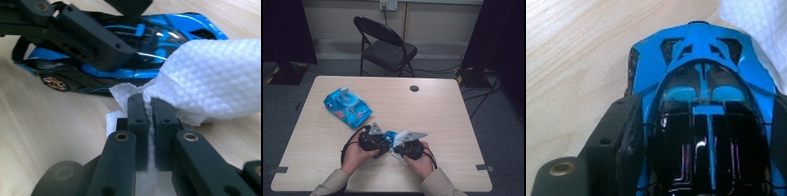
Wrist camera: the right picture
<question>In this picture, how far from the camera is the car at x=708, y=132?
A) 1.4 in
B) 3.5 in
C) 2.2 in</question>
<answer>B</answer>
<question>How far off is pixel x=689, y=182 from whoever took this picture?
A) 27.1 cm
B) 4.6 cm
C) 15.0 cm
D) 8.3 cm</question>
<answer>D</answer>
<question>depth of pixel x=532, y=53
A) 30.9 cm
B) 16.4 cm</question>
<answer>B</answer>
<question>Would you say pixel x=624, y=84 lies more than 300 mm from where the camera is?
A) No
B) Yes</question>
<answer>A</answer>
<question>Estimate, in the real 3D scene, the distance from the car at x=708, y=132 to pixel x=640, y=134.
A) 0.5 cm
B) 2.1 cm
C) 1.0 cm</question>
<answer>B</answer>
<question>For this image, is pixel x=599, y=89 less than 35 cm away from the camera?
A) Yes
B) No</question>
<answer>A</answer>
